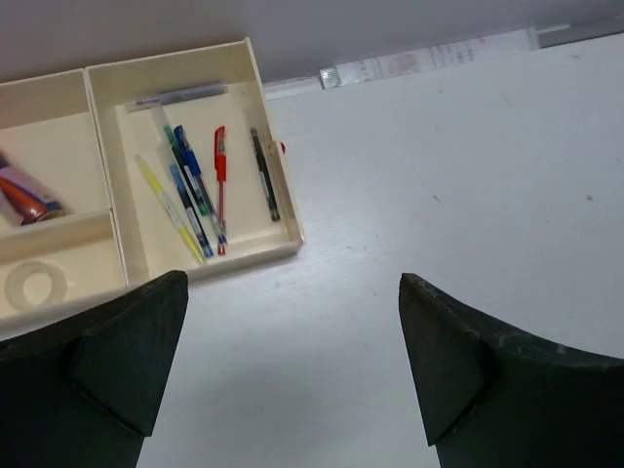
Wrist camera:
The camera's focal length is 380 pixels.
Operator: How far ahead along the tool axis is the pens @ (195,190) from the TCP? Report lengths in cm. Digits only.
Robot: 23.0
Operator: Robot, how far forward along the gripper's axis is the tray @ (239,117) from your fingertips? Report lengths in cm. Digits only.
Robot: 31.7
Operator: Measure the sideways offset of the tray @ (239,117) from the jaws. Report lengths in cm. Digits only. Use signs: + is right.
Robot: -7.5
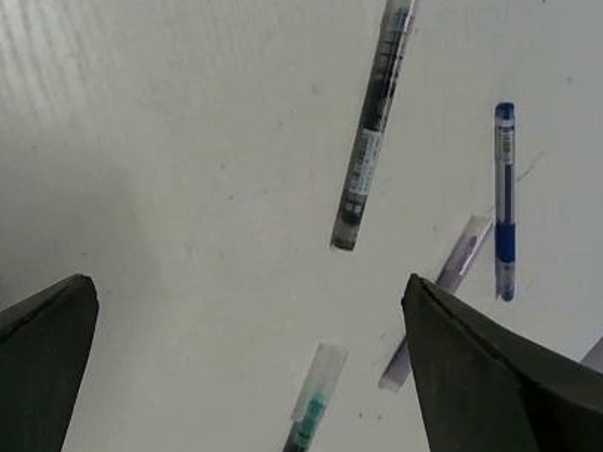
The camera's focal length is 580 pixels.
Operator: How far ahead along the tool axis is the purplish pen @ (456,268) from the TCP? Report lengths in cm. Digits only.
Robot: 12.1
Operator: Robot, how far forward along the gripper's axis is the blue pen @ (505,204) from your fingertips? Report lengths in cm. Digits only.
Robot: 16.3
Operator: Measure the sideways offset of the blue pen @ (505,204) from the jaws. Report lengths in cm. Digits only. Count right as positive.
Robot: 15.2
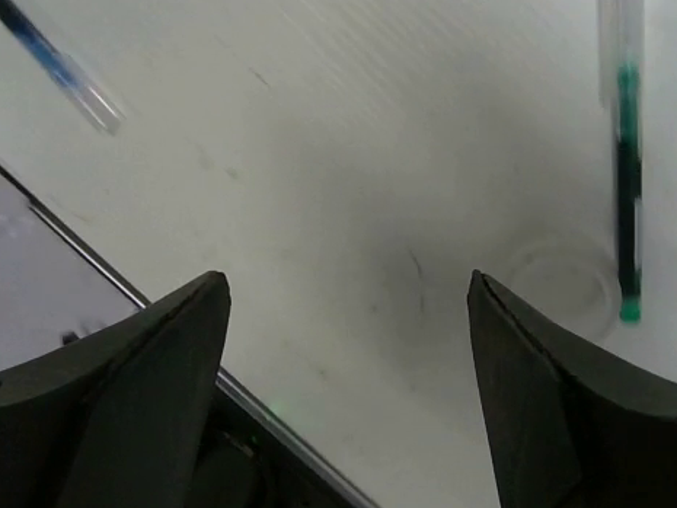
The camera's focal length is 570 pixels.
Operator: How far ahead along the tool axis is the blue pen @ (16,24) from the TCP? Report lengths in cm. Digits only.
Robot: 17.4
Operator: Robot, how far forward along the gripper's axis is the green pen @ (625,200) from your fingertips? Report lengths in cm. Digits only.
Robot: 7.6
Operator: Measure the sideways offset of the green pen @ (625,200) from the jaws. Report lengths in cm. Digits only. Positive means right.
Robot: 11.2
